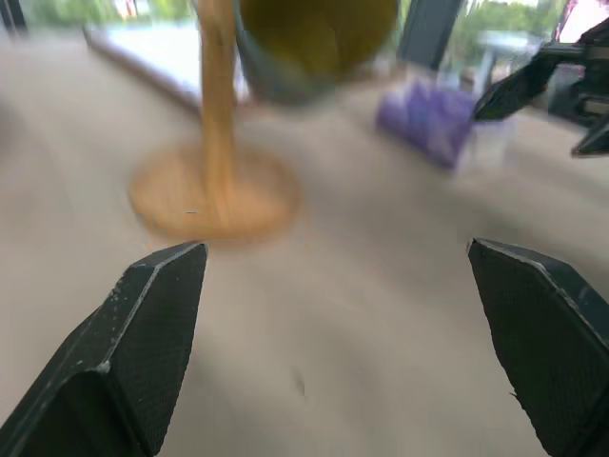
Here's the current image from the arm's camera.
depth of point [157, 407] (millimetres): 68
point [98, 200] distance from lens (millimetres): 258
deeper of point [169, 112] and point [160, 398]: point [169, 112]
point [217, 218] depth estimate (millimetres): 255
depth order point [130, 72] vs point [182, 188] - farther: point [130, 72]
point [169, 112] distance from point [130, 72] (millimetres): 133
